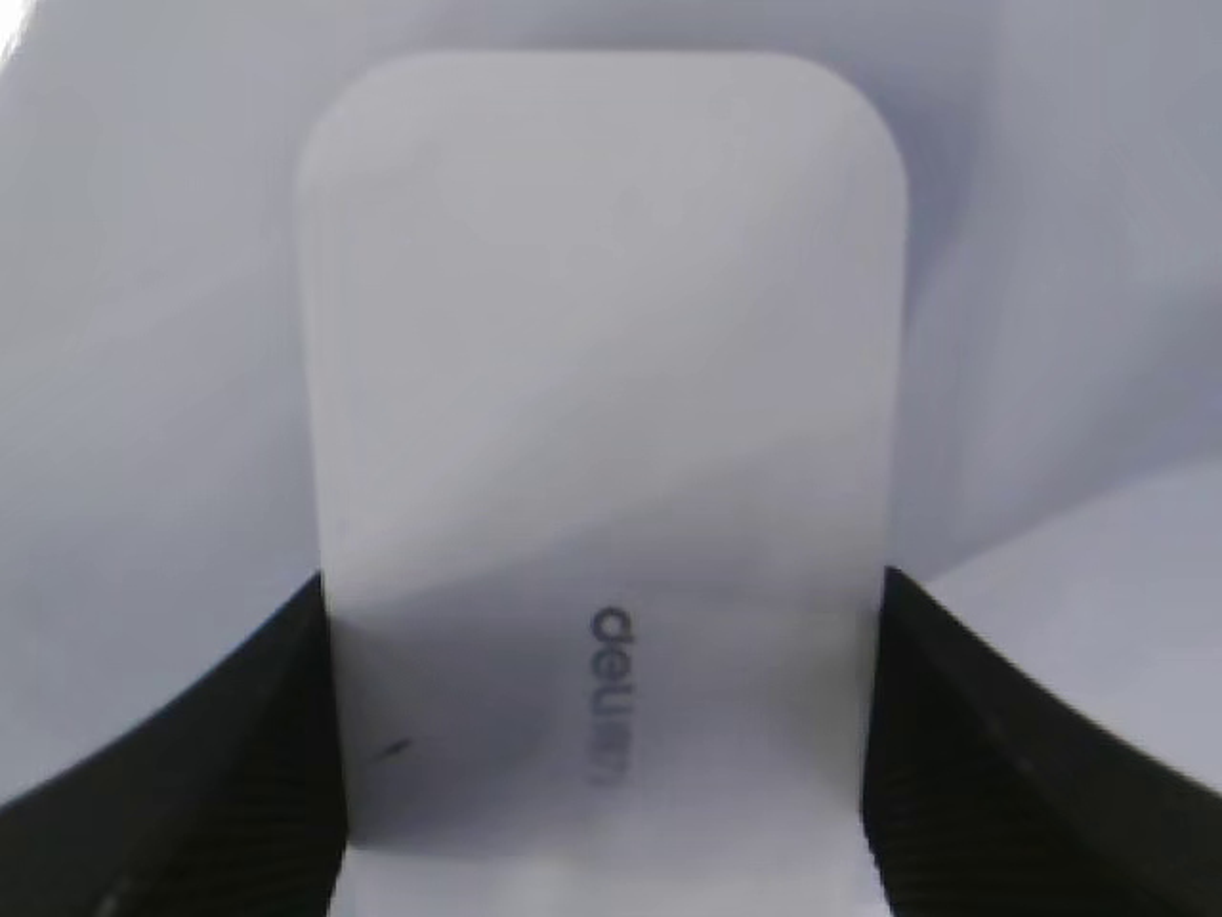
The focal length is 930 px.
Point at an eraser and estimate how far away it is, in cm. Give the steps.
Location: (602, 480)
Edges: (316, 484), (886, 484)
Span in the image = 886 - 316 = 570 px
Physical span ≈ 6.0 cm
Depth = focal length * physical span / span in the image = 930 * 6.0 / 570 = 9.8 cm
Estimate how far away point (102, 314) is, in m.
0.14
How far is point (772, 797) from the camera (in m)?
0.11
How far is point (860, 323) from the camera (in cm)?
9.6
